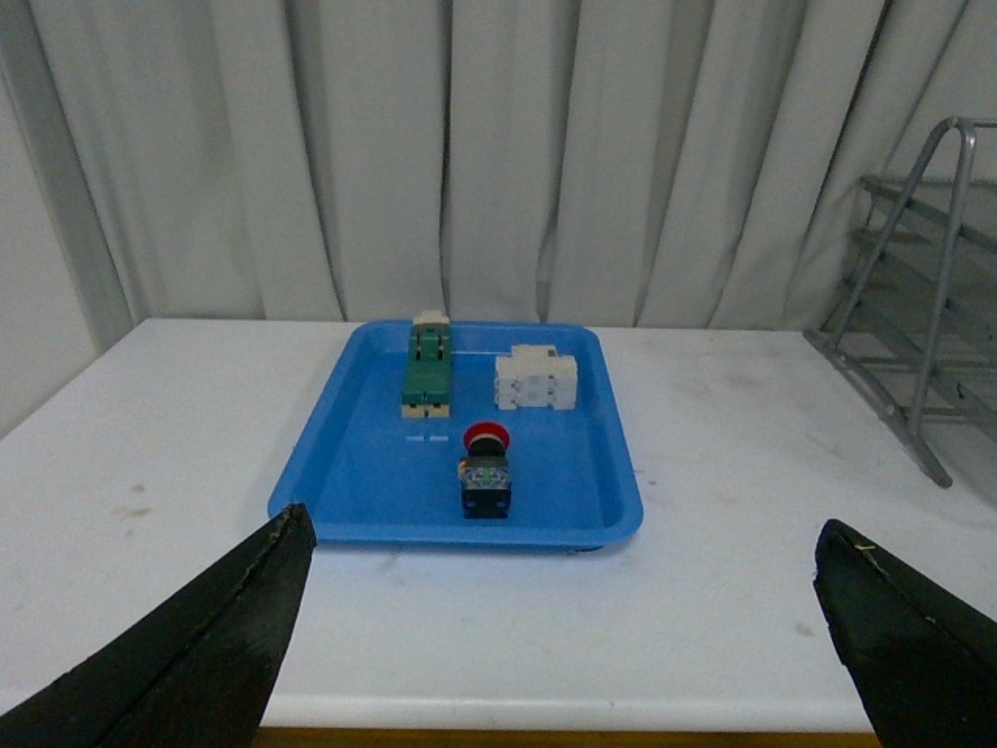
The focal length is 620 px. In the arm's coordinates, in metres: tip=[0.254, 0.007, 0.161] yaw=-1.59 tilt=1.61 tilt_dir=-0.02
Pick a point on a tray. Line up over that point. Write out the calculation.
Tray: at (366, 468)
Spot straight below the gripper: below the image
Gap right in the image: about -0.113 m
Gap up in the image: about 0.346 m
Image right, in the arm's axes = (cos(yaw), sin(yaw)) = (cos(-1.59), sin(-1.59)) = (-0.019, -1.000)
Image up, in the arm's axes = (-sin(yaw), cos(yaw)) = (1.000, -0.019)
Move = gap right * image right + gap up * image up = -0.113 * (-0.019, -1.000) + 0.346 * (1.000, -0.019) = (0.348, 0.106) m
New position = tip + move = (0.254, 0.007) + (0.348, 0.106) = (0.602, 0.113) m
Distance to move = sqrt(0.348^2 + 0.106^2) = 0.364 m
Lined up already (within 0.02 m)? 0.364 >= 0.02, so no
